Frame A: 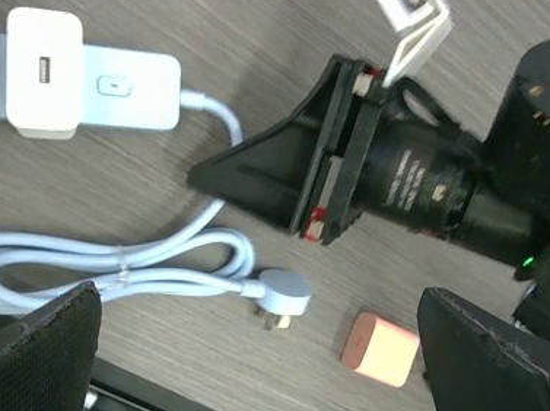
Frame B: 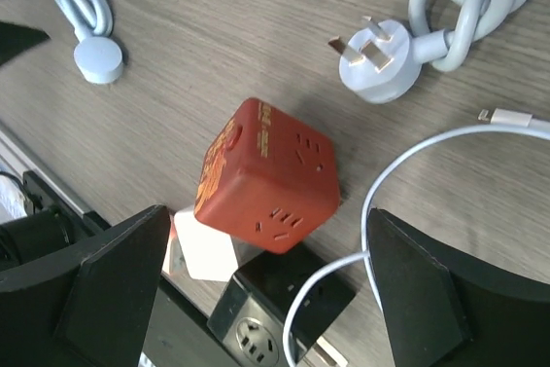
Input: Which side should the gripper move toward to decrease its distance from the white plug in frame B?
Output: Right.
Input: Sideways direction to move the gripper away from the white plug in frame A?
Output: Right.
